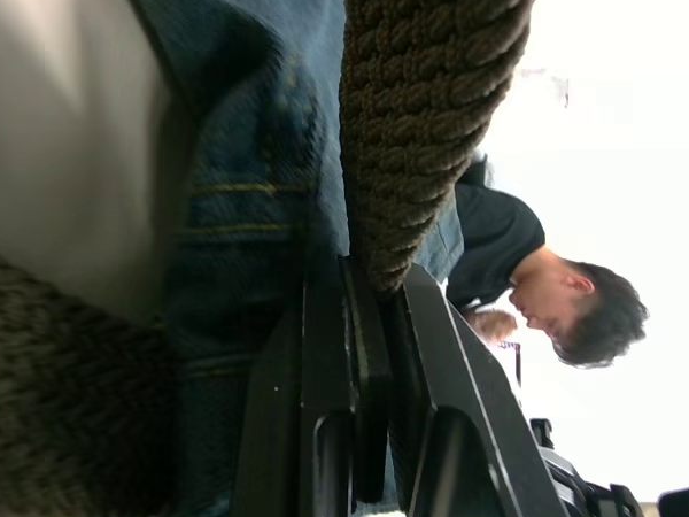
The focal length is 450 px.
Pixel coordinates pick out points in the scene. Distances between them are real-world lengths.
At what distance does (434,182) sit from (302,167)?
36 mm

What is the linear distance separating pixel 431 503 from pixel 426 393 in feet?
0.056

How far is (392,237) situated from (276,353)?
2.4 cm

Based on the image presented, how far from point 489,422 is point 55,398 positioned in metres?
0.066

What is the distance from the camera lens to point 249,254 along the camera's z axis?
0.283 ft

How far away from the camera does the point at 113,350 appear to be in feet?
0.263

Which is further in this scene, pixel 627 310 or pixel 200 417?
pixel 627 310

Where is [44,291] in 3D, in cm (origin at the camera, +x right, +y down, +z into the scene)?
(-4.9, 0.5, 7.2)

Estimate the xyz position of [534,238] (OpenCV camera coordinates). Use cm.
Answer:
(39.6, -4.1, 94.9)

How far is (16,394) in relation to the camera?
0.066m

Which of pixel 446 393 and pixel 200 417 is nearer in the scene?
pixel 446 393

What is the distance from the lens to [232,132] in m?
0.086

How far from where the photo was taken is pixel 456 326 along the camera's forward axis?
0.069m

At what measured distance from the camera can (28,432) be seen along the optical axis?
0.067 meters

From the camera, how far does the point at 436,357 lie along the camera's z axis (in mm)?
63

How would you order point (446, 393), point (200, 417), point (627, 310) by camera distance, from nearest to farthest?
point (446, 393), point (200, 417), point (627, 310)

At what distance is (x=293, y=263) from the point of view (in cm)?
9.0
